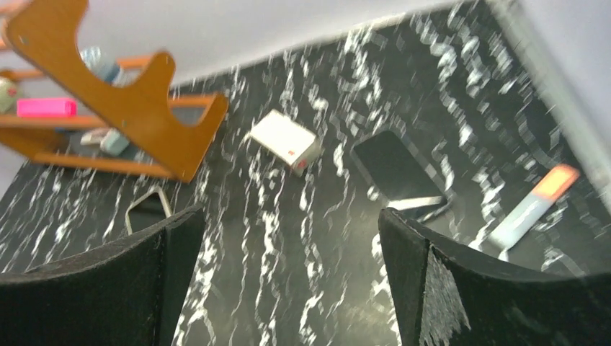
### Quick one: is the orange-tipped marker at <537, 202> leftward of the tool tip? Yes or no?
no

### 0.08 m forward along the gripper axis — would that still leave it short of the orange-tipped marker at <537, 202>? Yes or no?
yes

